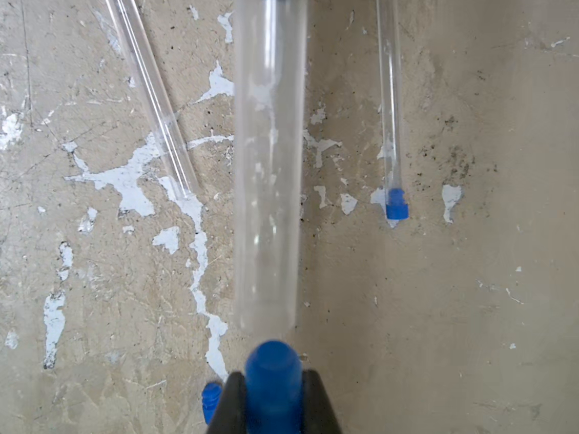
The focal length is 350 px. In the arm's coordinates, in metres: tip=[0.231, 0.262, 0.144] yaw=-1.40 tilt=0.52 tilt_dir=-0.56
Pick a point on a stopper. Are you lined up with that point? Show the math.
Stopper: at (272, 401)
Going straight down, the gripper lands at: (270, 393)
Error right in the image ~ -0.006 m
Error up in the image ~ 0.008 m, ignoring height (the point only appears below the landing spot because of the viewpoint)
Image right, in the arm's axes = (cos(yaw), sin(yaw)) = (cos(-1.40), sin(-1.40)) = (0.170, -0.985)
Image up, in the arm's axes = (-sin(yaw), cos(yaw)) = (0.985, 0.170)
Move = error right * image right + error up * image up = -0.006 * (0.170, -0.985) + 0.008 * (0.985, 0.170) = (0.007, 0.007) m
Target = tip + move = (0.231, 0.262) + (0.007, 0.007) = (0.238, 0.269) m
Length of the move = sqrt(0.007**2 + 0.007**2) = 0.010 m
Lined up (within 0.02 m)? 0.010 < 0.02, so yes
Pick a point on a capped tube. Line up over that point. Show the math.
Capped tube: at (390, 93)
Going straight down, the gripper lands at: (270, 393)
Error right in the image ~ 0.144 m
Error up in the image ~ 0.109 m
Image right, in the arm's axes = (cos(yaw), sin(yaw)) = (cos(-1.40), sin(-1.40)) = (0.170, -0.985)
Image up, in the arm's axes = (-sin(yaw), cos(yaw)) = (0.985, 0.170)
Move = error right * image right + error up * image up = 0.144 * (0.170, -0.985) + 0.109 * (0.985, 0.170) = (0.132, -0.123) m
Target = tip + move = (0.231, 0.262) + (0.132, -0.123) = (0.363, 0.139) m
Length of the move = sqrt(0.132**2 + (-0.123)**2) = 0.180 m
Lined up before the move (within 0.02 m)? 0.180 >= 0.02, so no
